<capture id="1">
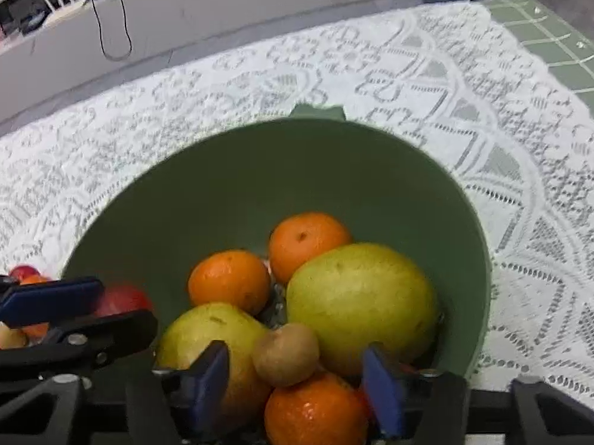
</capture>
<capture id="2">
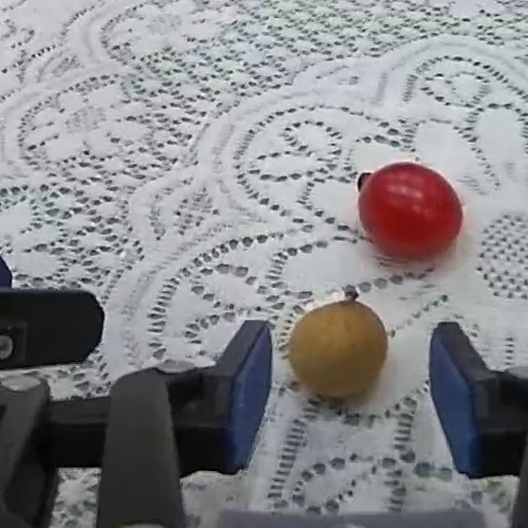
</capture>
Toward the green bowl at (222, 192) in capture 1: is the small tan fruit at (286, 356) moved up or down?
up
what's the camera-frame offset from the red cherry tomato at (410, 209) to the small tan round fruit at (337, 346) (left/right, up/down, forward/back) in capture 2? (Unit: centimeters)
2.1 to the left, 3.3 down, 3.5 back
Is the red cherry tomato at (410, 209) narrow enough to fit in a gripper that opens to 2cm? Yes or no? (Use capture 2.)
no
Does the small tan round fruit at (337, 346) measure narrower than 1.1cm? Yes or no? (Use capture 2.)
no
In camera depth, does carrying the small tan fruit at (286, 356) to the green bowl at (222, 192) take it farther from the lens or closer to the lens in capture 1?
farther
